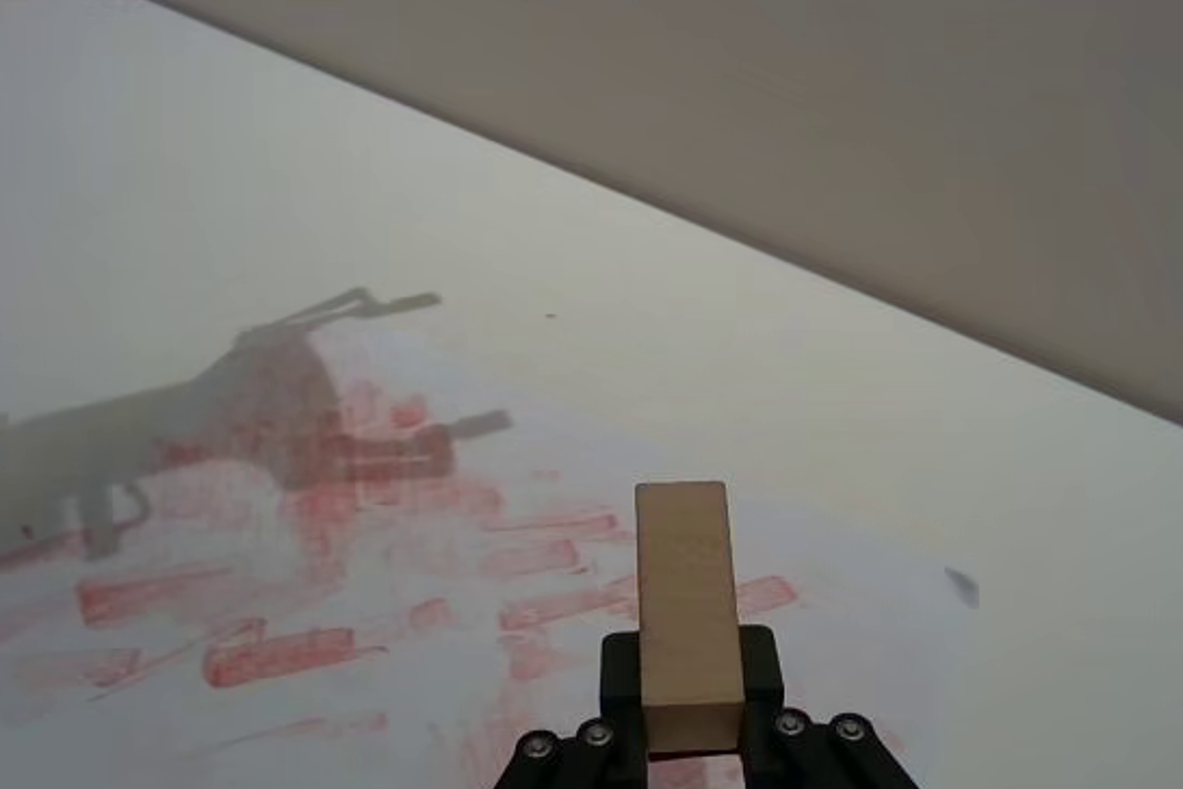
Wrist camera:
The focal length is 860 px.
gripper aperture needed for the small rectangular stamp? (Unit: cm) about 1.8 cm
Next: overall length of the small rectangular stamp. (Unit: cm) about 5.2 cm
What's the camera's distance to the small rectangular stamp? (Unit: cm) about 16.3 cm
